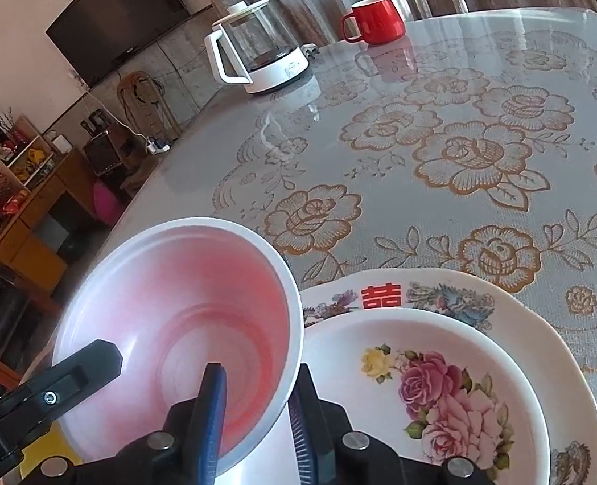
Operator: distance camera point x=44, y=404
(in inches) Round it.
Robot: Around 4 inches
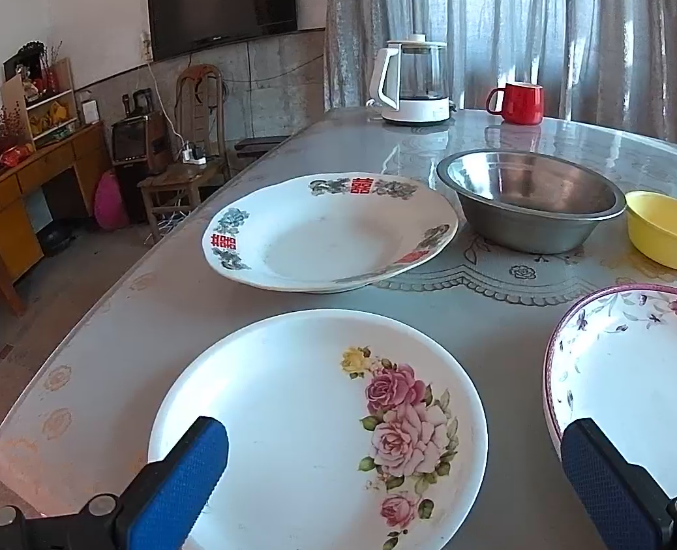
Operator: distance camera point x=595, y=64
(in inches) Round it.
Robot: Around 56 inches
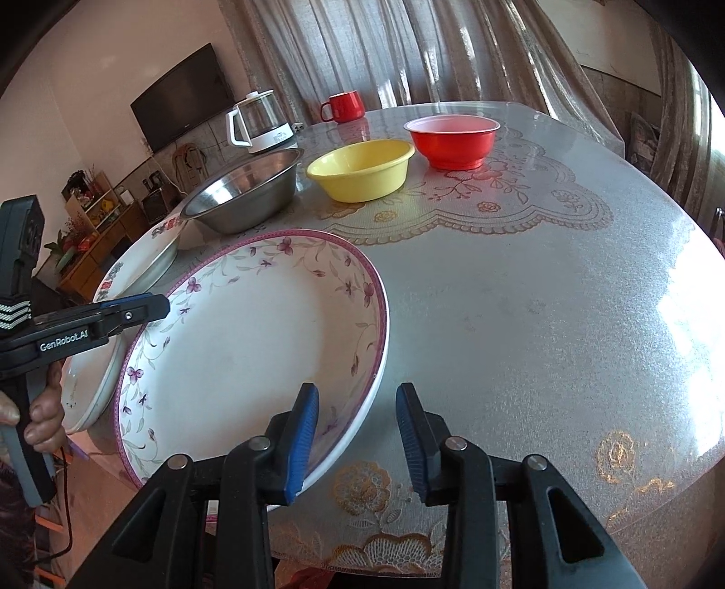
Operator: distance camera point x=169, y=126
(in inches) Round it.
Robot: Around 59 inches
